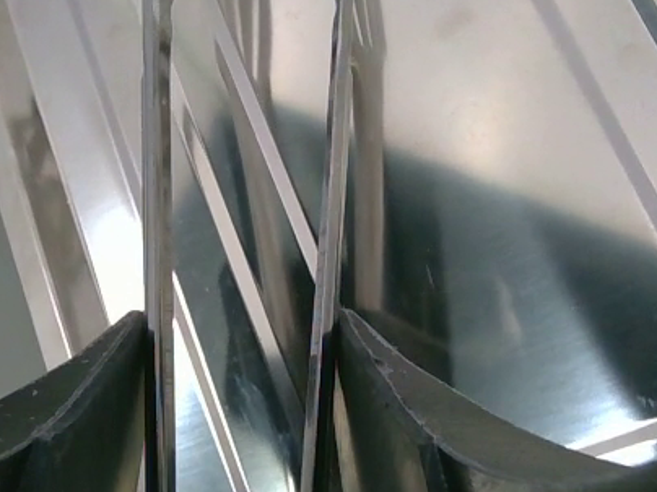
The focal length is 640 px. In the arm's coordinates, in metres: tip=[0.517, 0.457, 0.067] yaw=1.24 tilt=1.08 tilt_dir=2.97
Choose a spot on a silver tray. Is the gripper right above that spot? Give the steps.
Silver tray: pixel (561, 233)
Where the gripper would land: (277, 330)
Offset right in the picture ≈ 0.076 m
Offset up in the picture ≈ 0.024 m
Picture right, in the arm's axes = (cos(yaw), sin(yaw)) = (cos(1.24), sin(1.24)) = (0.325, 0.946)
Picture up, in the arm's axes = (-sin(yaw), cos(yaw)) = (-0.946, 0.325)
Move = offset right × picture right + offset up × picture up = 0.076 × (0.325, 0.946) + 0.024 × (-0.946, 0.325) = (0.002, 0.080) m
Target = tip + move = (0.517, 0.457) + (0.002, 0.080) = (0.519, 0.537) m
Distance to move = √(0.002² + 0.080²) = 0.080 m
Lined up (within 0.02 m)? 0.080 ≥ 0.02, so no
